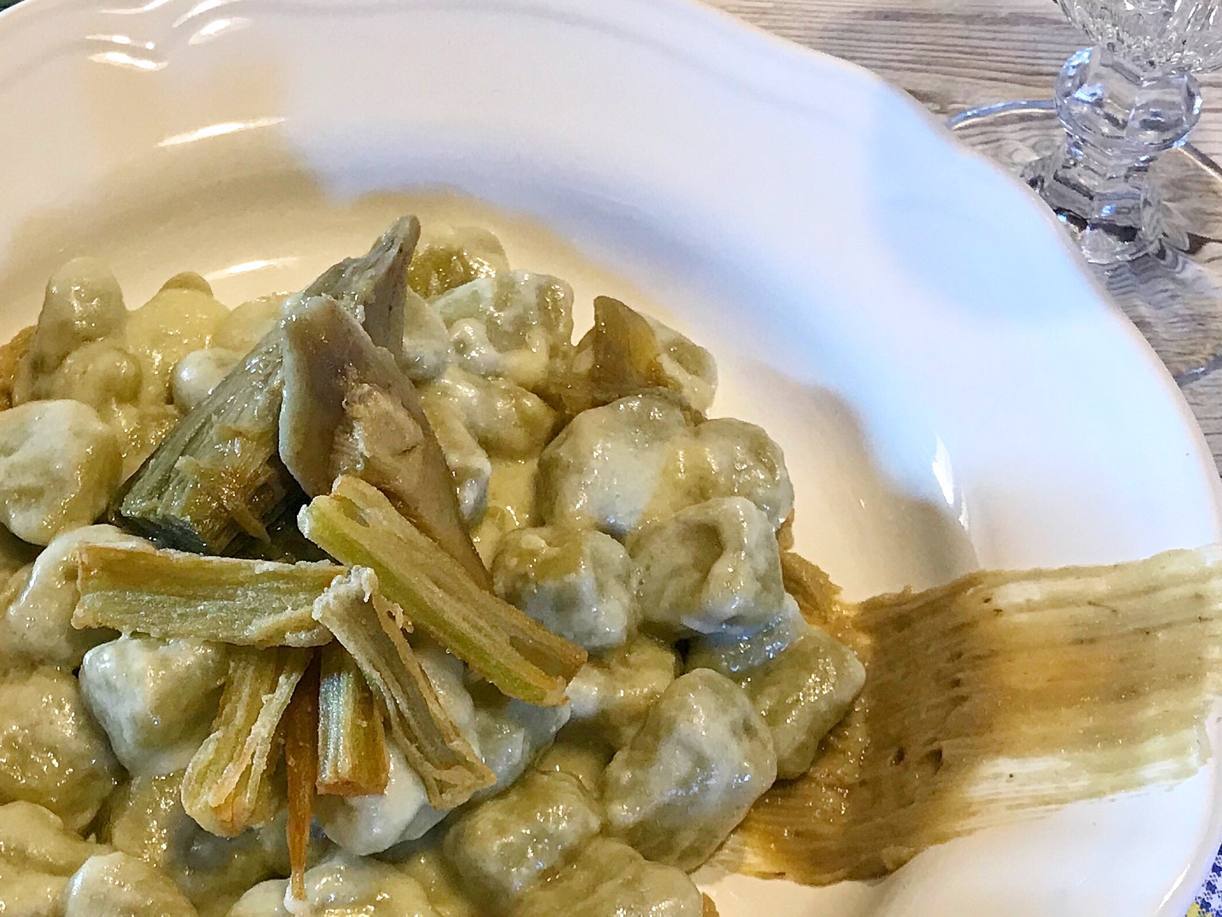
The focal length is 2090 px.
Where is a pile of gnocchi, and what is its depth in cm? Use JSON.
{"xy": [356, 661], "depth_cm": 27.0}
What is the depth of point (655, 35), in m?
0.35
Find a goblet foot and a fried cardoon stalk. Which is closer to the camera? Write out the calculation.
Goblet foot: pixel (1155, 247), depth ≈ 38.1 cm
Fried cardoon stalk: pixel (440, 595), depth ≈ 27.6 cm
Depths: 27.6 < 38.1
Answer: fried cardoon stalk
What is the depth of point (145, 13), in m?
0.34
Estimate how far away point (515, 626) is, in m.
0.28
